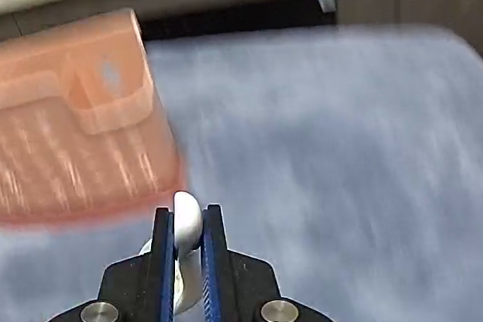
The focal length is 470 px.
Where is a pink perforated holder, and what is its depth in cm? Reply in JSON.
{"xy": [53, 123], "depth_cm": 31.9}
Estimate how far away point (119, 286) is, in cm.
9.2
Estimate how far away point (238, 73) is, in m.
0.50
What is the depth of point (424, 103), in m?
0.39
